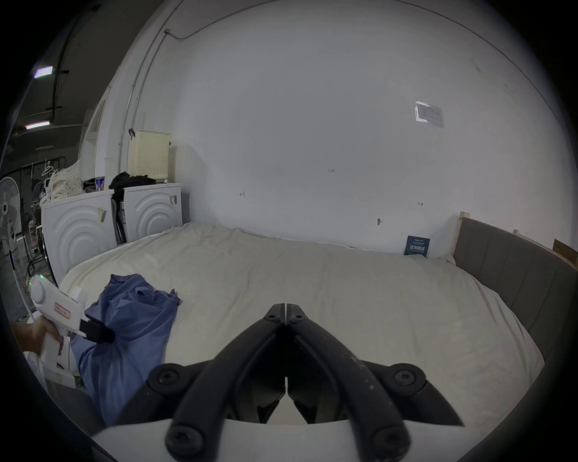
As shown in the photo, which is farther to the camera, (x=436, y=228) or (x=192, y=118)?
(x=192, y=118)

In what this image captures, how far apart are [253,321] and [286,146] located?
41.53 inches

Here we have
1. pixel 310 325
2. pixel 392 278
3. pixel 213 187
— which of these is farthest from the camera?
pixel 213 187

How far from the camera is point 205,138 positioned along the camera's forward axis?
125.1 cm

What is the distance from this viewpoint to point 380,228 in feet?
3.290

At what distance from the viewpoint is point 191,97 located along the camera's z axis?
1196 mm

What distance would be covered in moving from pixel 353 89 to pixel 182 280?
1.418 m

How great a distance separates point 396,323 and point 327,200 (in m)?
0.836

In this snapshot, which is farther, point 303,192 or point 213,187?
point 213,187

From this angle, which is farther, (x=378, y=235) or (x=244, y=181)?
(x=244, y=181)

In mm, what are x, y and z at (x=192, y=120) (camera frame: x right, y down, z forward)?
(-942, -1081, 1254)

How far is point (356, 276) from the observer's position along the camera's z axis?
64.4cm

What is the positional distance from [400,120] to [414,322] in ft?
3.691

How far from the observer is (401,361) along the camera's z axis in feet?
0.844

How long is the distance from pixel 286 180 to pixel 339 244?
1.841ft

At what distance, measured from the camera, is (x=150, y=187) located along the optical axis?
0.976 metres

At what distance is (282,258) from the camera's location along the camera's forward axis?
0.793 meters

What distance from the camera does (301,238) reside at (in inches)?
46.53

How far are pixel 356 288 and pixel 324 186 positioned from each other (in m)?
0.698

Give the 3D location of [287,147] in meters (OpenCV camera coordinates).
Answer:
(-0.011, -0.567, 1.071)

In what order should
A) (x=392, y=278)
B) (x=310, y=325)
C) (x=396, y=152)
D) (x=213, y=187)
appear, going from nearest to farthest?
(x=310, y=325) → (x=392, y=278) → (x=396, y=152) → (x=213, y=187)

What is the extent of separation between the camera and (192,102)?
1.206m

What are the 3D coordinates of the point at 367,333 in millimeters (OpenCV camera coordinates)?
(200, 261, 357)
